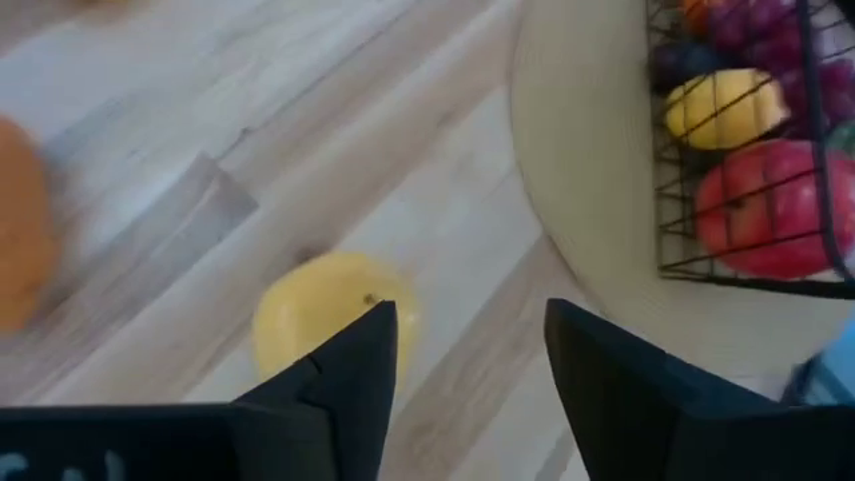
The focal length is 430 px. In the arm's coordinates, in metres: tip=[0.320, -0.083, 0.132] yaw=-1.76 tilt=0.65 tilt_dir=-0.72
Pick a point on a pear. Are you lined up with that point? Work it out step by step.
Pear: pixel (322, 314)
Going straight down, the gripper lands at: (360, 327)
Offset right in the image: about -0.026 m
Offset up in the image: about 0.004 m
Image right, in the arm's axes = (cos(yaw), sin(yaw)) = (cos(-1.76), sin(-1.76)) = (-0.188, -0.982)
Image up, in the arm's axes = (-sin(yaw), cos(yaw)) = (0.982, -0.188)
Move = offset right * image right + offset up * image up = -0.026 * (-0.188, -0.982) + 0.004 * (0.982, -0.188) = (0.009, 0.025) m
Goal = tip + move = (0.320, -0.083) + (0.009, 0.025) = (0.329, -0.058) m
Distance to move = sqrt(0.009^2 + 0.025^2) = 0.027 m
Lined up (within 0.02 m)? 0.027 >= 0.02, so no
